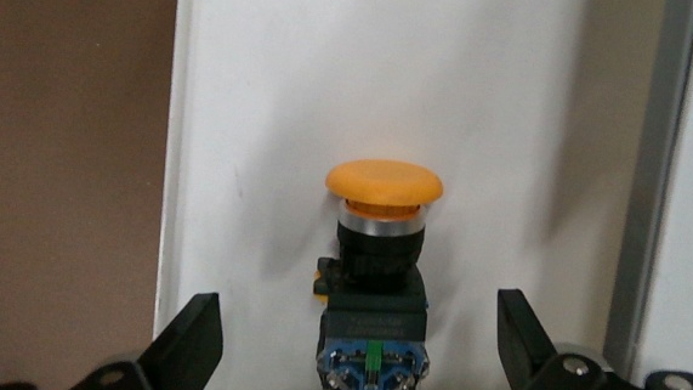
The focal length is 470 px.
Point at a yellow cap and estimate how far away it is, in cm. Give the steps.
Location: (376, 186)
Edges: (325, 182), (441, 193)
Apparent size = √((441 − 325)² + (193 − 182)²) = 117 px
Actual size ≈ 4.0 cm
Depth = focal length × actual size ÷ apparent size = 470 × 4.0 ÷ 117 = 16.1 cm
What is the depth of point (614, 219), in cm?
18.9
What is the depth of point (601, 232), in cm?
18.9
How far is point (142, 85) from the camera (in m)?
0.375
